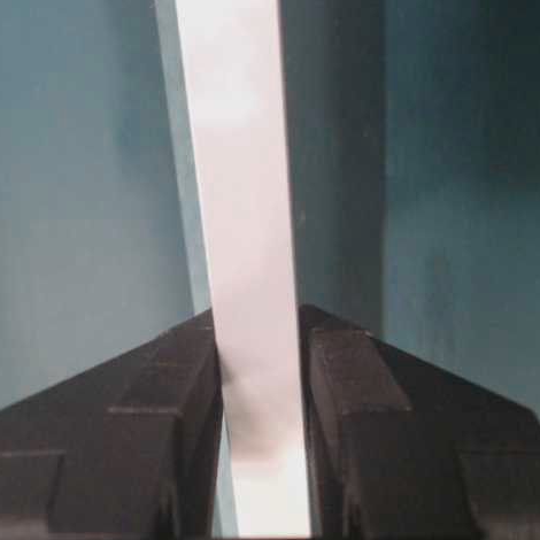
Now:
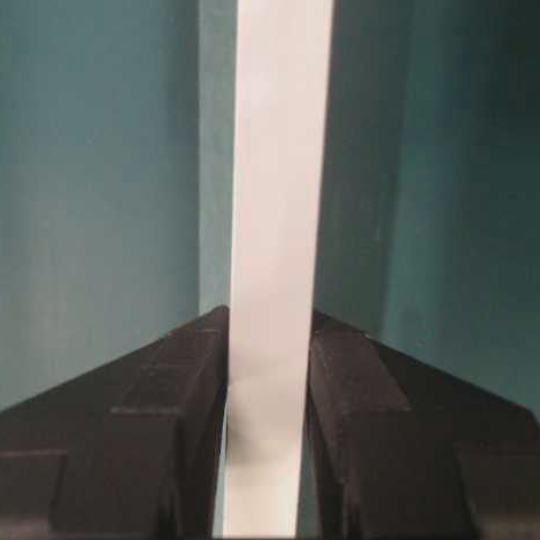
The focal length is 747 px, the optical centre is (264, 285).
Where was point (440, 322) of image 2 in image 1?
[471, 265]
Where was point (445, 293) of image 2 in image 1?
[474, 230]
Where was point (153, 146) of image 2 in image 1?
[112, 86]
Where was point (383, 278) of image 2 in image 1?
[397, 219]
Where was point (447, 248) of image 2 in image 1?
[471, 176]
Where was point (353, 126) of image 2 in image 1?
[342, 37]
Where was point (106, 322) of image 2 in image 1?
[86, 296]
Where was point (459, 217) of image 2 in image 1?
[482, 136]
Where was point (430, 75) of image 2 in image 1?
out of view
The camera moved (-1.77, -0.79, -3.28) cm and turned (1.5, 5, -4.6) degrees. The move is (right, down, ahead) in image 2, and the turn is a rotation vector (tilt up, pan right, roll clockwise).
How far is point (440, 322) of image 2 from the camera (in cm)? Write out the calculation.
Match in image 1: (471, 265)
Lens distortion: small
With the camera's turn undone = (471, 265) rotated by (-1.5, -5, 4.6) degrees = (402, 299)
Shift in x = 402 − 440 = -38 px
Pixels from centre = 402 − 264 = 138 px
Depth = (focal length × move right − pixels from centre × move ahead) / shift = (747 × (-1.77) − 138 × (-3.28)) / (-38) = (-1322.19 − (-452.64)) / (-38) = -869.55 / (-38) = 22.9 cm
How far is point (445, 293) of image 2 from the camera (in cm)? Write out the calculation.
Match in image 1: (474, 230)
Lens distortion: small
With the camera's turn undone = (474, 230) rotated by (-1.5, -5, 4.6) degrees = (408, 265)
Shift in x = 408 − 445 = -37 px
Pixels from centre = 408 − 264 = 144 px
Depth = (focal length × move right − pixels from centre × move ahead) / shift = (747 × (-1.77) − 144 × (-3.28)) / (-37) = (-1322.19 − (-472.32)) / (-37) = -849.87 / (-37) = 23.0 cm
